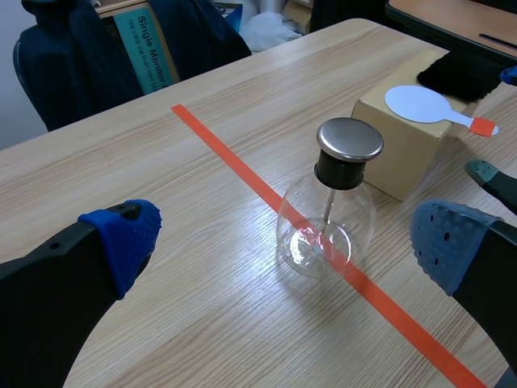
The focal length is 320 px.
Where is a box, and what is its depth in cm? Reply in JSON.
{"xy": [412, 143], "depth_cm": 33.5}
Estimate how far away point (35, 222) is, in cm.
37.7
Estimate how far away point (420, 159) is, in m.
0.341
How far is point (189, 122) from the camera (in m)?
0.493
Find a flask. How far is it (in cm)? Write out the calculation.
Position in the image: (327, 209)
Edges: (291, 186), (375, 210)
Apparent span = √((375 - 291)² + (210 - 186)²) = 87 px
True span ≈ 7.9 cm
Distance from the camera = focal length · true span / apparent span = 320 · 7.9 / 87 = 29.1 cm
